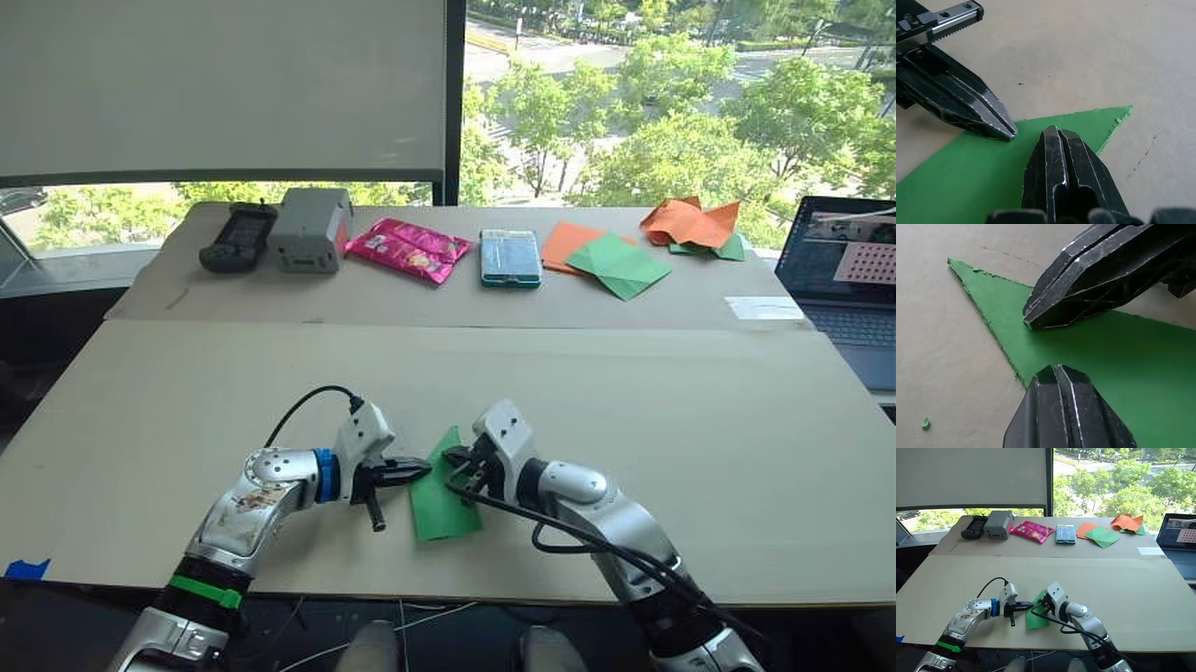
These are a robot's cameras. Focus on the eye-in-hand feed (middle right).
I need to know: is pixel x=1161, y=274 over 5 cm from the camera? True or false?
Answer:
true
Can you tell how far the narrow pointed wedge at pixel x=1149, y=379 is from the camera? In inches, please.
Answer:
4.4 in
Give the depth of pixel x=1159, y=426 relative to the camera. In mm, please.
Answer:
101 mm
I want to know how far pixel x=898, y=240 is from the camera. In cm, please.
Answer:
13.7 cm
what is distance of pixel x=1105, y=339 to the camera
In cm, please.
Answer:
12.1 cm
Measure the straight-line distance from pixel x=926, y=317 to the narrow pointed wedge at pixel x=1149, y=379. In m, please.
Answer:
0.093 m
